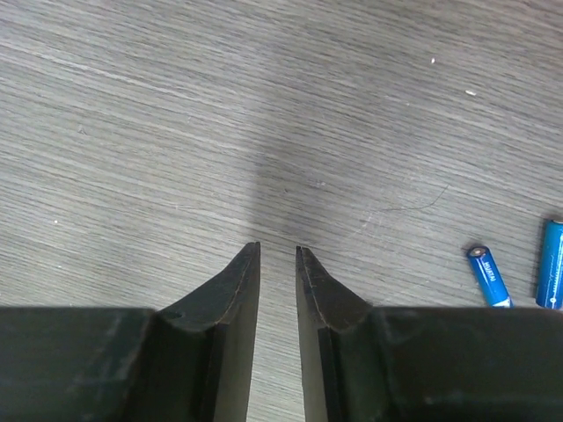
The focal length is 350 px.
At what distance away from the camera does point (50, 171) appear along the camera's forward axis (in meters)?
0.172

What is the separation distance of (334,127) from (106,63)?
10.9 centimetres

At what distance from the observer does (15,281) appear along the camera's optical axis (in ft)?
0.627

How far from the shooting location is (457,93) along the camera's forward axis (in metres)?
0.148

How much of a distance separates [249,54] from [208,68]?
0.019 meters

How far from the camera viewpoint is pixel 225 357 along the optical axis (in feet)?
0.215

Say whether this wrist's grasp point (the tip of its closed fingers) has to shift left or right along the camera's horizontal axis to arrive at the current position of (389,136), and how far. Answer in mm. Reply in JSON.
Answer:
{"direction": "right", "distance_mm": 51}

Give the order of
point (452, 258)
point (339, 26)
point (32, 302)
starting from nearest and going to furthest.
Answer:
point (339, 26), point (452, 258), point (32, 302)

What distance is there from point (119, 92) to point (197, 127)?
40 millimetres

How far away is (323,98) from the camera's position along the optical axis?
6.04 inches

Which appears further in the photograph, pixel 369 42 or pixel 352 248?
pixel 352 248

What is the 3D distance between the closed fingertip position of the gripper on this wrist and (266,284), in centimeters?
3.7

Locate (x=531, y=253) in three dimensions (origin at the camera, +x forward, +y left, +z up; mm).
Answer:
(164, -120, -21)

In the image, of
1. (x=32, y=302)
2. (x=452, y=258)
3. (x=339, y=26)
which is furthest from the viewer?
(x=32, y=302)

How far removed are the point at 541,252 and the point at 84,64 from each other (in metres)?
0.233

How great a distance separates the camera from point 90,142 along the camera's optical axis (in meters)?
0.167

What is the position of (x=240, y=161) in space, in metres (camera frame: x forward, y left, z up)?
(0.163, 0.020, 0.023)

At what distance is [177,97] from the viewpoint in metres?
0.158

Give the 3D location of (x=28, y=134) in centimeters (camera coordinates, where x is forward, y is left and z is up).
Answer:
(16.8, 12.6, 3.8)

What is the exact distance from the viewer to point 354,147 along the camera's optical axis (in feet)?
0.517

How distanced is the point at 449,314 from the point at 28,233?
0.698 ft

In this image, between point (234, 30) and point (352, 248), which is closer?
point (234, 30)

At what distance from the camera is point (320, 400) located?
0.069 m

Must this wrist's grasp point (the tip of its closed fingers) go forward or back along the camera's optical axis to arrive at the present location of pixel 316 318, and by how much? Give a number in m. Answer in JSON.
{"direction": "back", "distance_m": 0.077}

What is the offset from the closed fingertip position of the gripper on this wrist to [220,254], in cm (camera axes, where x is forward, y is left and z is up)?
(2.7, 2.9, -0.5)

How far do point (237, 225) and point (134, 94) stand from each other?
0.078 meters

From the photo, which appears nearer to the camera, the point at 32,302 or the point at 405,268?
the point at 405,268
